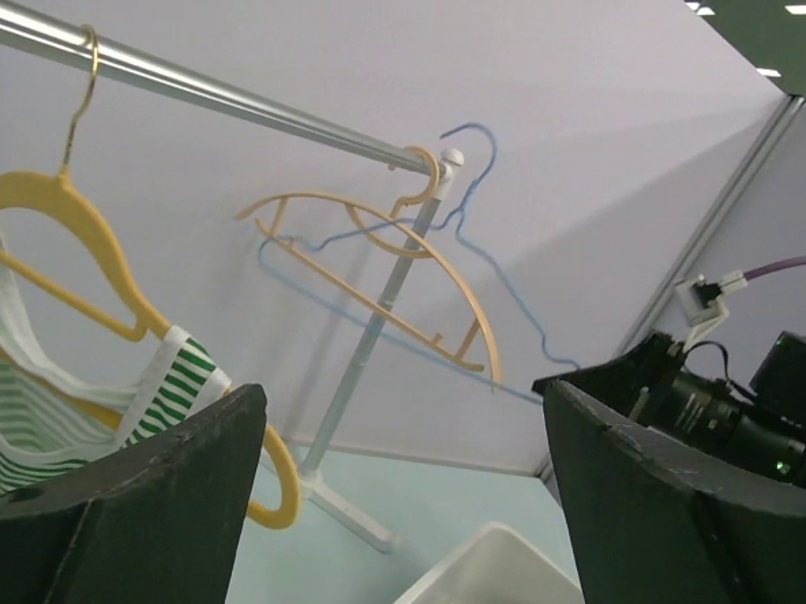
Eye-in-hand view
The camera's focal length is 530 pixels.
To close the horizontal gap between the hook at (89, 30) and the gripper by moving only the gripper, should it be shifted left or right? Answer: Left.
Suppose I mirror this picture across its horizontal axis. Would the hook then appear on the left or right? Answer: Left.
